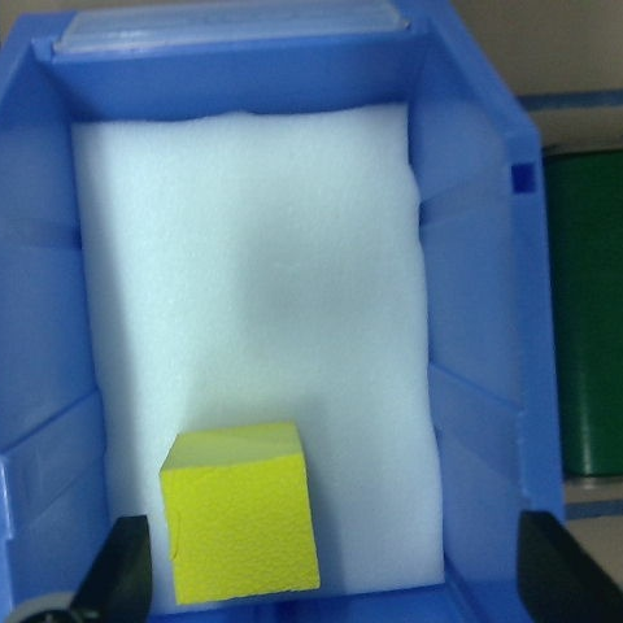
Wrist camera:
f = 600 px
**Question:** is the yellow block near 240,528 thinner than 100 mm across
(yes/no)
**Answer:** yes

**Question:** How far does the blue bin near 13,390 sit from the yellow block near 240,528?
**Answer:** about 108 mm

